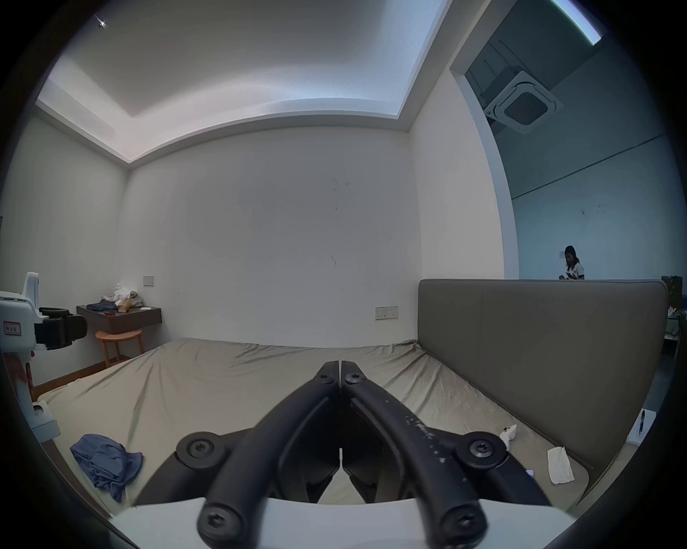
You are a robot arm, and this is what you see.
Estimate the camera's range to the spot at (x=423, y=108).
1.16 metres.

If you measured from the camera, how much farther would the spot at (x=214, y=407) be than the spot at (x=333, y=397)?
0.52 metres.

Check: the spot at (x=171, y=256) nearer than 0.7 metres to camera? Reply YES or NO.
NO.

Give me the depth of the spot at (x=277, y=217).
1.45 metres.

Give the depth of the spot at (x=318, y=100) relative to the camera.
1.40 metres.

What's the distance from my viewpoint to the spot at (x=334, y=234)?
1.47 metres.

